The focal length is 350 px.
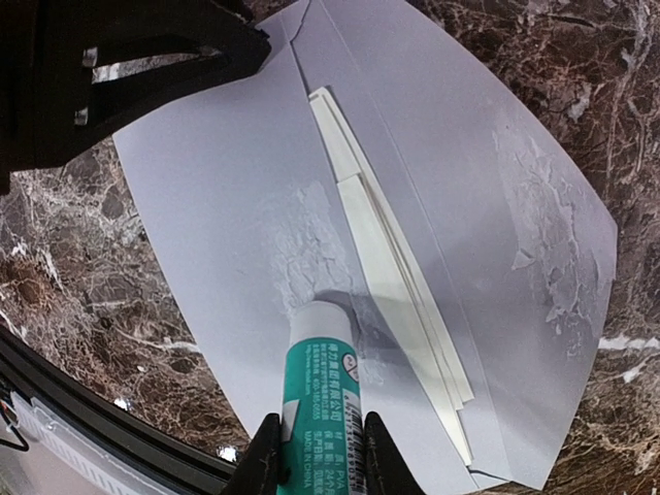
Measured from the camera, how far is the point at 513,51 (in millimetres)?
94

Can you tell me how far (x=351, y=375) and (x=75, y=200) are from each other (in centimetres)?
16.7

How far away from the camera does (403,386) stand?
0.415 feet

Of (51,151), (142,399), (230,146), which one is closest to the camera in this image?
(51,151)

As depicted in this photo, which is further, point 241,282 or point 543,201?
point 241,282

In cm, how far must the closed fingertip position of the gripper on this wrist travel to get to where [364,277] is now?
5.3

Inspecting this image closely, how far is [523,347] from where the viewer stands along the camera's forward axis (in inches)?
4.39

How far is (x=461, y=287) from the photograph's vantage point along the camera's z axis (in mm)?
114

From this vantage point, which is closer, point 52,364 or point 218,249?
point 218,249

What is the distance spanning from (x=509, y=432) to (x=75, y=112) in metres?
0.188

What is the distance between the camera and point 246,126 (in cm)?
12.3

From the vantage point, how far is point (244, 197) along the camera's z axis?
0.423 feet

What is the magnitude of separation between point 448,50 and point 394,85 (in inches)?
0.89

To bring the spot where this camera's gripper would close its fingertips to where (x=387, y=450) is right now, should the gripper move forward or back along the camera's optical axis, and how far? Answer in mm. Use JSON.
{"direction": "back", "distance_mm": 22}

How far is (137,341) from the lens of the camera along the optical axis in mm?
164

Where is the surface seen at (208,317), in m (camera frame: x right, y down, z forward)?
(-0.048, 0.030, 0.145)

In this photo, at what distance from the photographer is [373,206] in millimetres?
116

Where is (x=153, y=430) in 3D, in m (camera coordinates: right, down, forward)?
(-0.100, 0.109, 0.177)

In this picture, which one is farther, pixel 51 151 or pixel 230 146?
pixel 230 146

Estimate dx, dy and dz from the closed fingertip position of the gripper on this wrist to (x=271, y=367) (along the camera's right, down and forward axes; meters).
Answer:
(-0.021, -0.002, 0.048)

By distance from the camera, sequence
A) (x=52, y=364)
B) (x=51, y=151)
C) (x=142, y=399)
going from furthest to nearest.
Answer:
(x=52, y=364) > (x=142, y=399) > (x=51, y=151)

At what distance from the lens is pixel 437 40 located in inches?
3.92

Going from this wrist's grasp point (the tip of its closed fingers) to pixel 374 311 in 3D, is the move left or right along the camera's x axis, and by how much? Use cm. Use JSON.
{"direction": "right", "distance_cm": 1.9}

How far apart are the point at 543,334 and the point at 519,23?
11.1cm

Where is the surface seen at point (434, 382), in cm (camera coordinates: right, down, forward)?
(4.3, 5.1, 12.3)

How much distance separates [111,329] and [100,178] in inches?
3.20

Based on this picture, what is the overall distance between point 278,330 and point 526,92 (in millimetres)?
126
